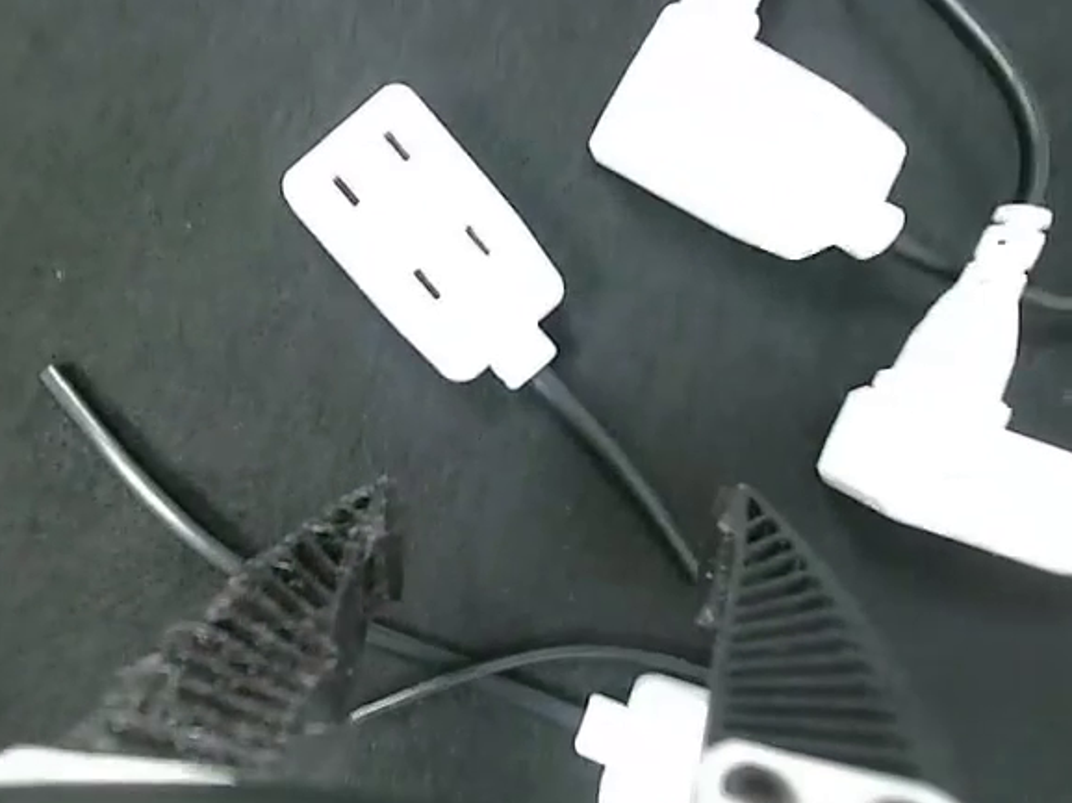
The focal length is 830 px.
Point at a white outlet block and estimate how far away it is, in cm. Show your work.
Position in the image: (425, 232)
Edge pixels: (334, 130), (541, 368)
Size in the image = √((541 − 334)² + (368 − 130)²) = 315 px
Real size ≈ 5.6 cm
Depth = focal length × real size ÷ size in the image = 830 × 5.6 ÷ 315 = 14.8 cm
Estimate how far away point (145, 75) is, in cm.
15.1
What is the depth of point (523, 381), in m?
0.153
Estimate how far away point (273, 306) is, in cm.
15.6
